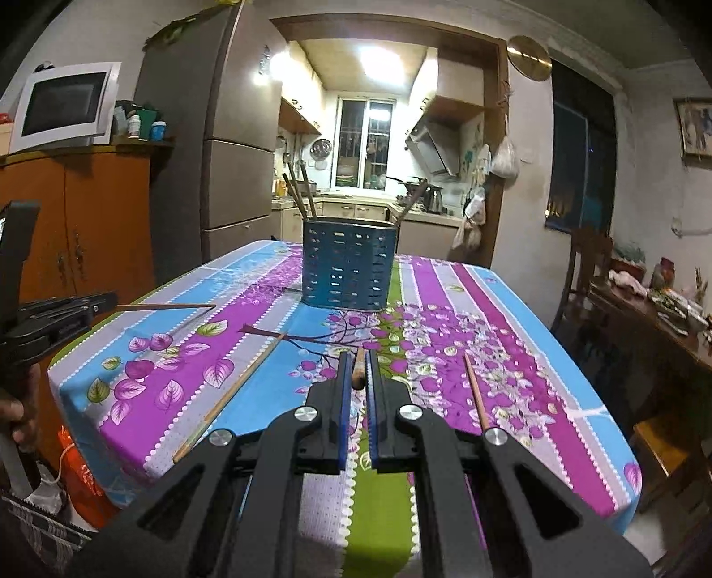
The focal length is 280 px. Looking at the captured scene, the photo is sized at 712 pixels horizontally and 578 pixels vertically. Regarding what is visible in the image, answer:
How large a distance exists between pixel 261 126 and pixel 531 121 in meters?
1.553

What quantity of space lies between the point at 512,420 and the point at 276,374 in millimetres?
263

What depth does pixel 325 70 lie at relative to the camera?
231.5 centimetres

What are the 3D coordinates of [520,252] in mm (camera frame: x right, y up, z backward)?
(1030, 231, -1494)

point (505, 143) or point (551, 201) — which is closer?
point (505, 143)

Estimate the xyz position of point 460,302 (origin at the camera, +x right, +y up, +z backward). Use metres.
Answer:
(0.206, -0.026, -0.518)

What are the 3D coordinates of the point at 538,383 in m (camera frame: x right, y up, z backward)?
(0.238, -0.123, -0.286)

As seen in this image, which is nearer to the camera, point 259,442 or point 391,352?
point 259,442

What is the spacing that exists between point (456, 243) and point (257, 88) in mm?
1446

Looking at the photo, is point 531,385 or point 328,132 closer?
point 531,385

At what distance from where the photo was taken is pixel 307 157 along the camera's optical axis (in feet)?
10.908

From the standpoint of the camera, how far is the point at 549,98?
112.1 cm

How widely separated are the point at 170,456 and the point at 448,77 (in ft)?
7.077

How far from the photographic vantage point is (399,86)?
104.95 inches

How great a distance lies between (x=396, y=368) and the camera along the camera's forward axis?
12.38 inches

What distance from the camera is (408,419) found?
75mm

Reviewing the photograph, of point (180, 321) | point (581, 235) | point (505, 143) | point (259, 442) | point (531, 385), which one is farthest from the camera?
point (581, 235)

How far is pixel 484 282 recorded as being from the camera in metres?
0.666

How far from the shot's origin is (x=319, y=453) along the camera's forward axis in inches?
2.59

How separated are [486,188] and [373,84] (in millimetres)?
2349

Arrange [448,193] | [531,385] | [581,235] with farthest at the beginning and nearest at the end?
[448,193] > [581,235] > [531,385]

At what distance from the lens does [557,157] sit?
130.2cm

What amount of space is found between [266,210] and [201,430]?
131.2 cm
